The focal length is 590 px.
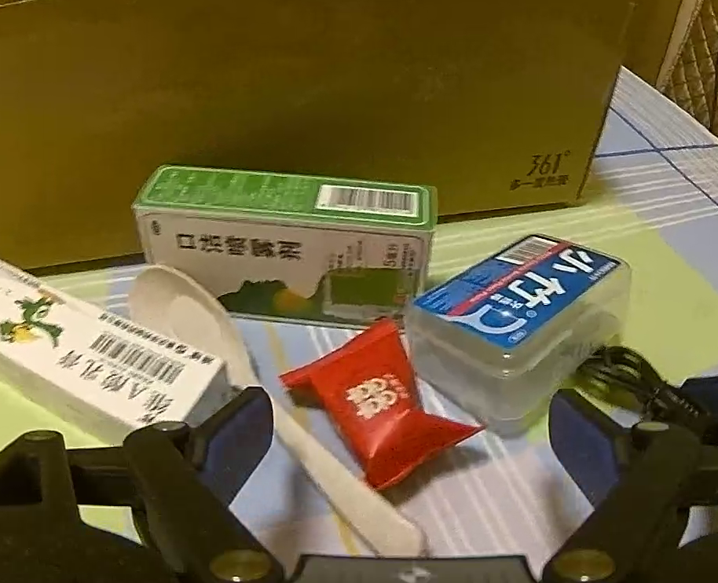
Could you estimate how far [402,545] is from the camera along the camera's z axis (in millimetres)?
172

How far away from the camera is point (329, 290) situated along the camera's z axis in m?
0.246

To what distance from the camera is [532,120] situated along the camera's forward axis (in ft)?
0.925

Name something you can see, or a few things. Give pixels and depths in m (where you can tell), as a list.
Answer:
- green box (284, 243): 0.231 m
- blue label (520, 322): 0.205 m
- white spoon (269, 385)
- white medicine box (88, 361): 0.201 m
- red candy packet (382, 412): 0.196 m
- open cardboard box (269, 71): 0.228 m

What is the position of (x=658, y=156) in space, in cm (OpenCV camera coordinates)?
(23.1, -10.3, 40.2)

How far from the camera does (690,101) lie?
87.1 centimetres

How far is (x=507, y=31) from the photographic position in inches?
9.44

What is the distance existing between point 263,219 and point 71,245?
0.369 ft

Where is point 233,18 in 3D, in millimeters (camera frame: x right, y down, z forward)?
(-51, -105, 207)

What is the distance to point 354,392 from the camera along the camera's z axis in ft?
0.672

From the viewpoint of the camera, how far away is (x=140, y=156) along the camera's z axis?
0.241m

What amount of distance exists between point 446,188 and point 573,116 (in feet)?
0.264

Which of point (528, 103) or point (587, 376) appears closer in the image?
point (587, 376)

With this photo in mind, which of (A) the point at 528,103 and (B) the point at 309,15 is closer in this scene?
(B) the point at 309,15

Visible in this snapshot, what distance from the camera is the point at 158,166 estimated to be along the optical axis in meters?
0.246

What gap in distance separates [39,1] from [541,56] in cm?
22.4

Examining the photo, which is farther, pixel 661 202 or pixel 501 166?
pixel 661 202

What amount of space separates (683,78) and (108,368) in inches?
40.54
